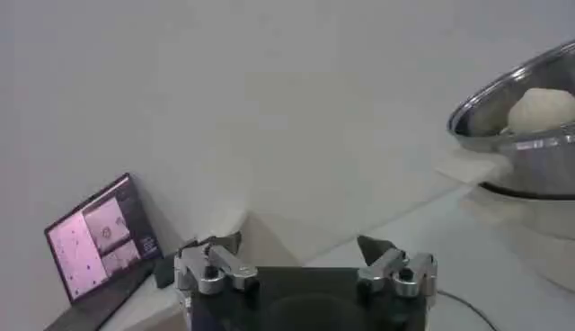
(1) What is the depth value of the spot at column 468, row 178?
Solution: 31cm, roughly.
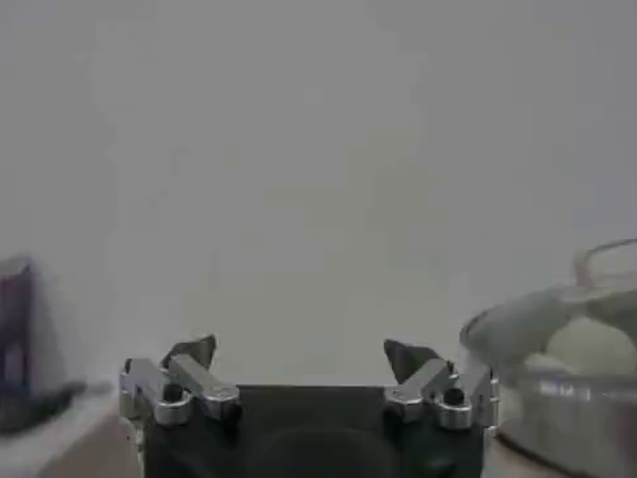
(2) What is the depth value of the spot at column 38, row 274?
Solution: 77cm, roughly.
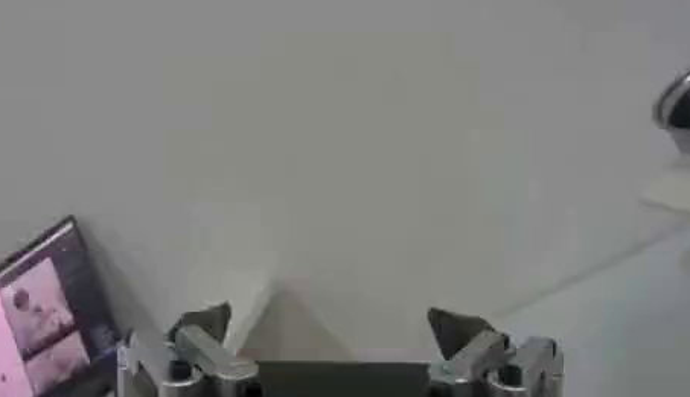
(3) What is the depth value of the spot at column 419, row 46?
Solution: 64cm, roughly.
